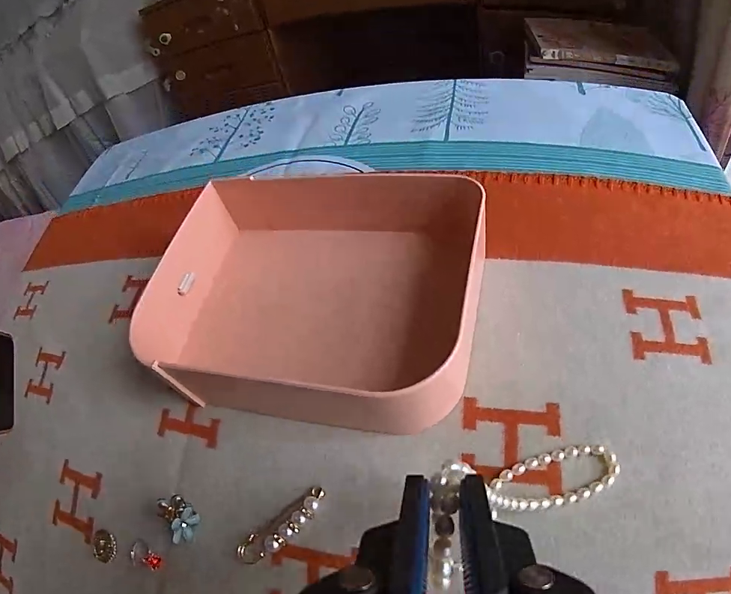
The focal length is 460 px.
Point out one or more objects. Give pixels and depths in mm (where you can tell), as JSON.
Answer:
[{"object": "pink box", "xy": [320, 295], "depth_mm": 267}, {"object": "ring", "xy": [144, 555]}, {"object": "pearl pin", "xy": [284, 526], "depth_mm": 187}, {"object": "pearl bead bracelet", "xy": [553, 478]}, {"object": "H-pattern blanket", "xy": [665, 421], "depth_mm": 176}]

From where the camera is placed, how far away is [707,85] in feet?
1.503

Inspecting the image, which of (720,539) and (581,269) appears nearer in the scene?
(720,539)

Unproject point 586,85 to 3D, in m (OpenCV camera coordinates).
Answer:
(0.194, -0.207, 0.361)

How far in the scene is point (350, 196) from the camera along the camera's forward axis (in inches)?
10.53

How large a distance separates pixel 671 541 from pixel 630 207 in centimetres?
20.4

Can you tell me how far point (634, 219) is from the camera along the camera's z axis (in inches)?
9.84

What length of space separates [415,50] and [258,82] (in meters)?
0.409

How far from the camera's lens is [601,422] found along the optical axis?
7.29 inches

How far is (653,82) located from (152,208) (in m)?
0.750

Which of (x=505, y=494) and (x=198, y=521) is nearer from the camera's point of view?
(x=505, y=494)

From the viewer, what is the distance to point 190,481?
0.218 m

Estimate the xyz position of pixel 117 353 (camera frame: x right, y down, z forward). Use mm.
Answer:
(-176, 33, 287)

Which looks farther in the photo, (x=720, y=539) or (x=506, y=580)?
(x=720, y=539)

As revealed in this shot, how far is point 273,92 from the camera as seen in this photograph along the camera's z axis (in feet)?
3.711

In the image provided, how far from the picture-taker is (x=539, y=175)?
0.287m

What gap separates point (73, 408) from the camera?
0.272 meters

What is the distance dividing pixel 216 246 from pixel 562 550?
0.269 metres
